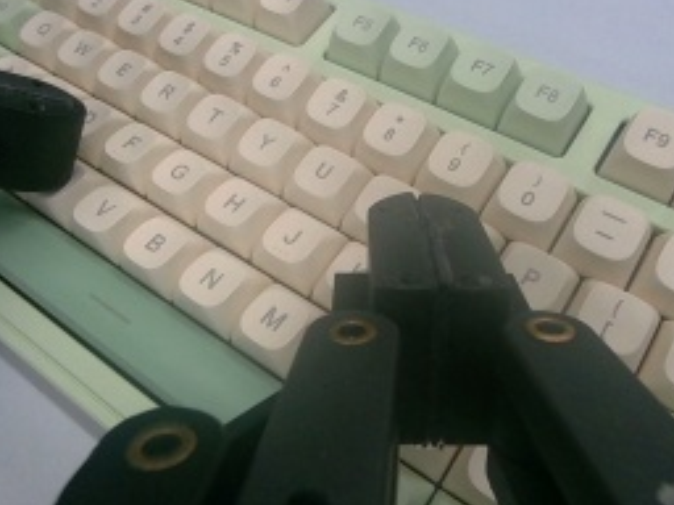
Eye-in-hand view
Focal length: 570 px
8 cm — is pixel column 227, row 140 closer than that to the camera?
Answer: no
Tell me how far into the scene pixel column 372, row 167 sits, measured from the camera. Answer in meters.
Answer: Approximately 0.148 m.
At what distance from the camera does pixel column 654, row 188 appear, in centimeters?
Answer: About 13.1 cm.
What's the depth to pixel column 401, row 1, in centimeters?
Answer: It's 22.7 cm away.
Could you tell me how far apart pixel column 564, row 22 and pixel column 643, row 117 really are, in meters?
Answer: I'd say 0.097 m.
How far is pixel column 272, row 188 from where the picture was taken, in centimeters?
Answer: The camera is 15.1 cm from pixel column 272, row 188.
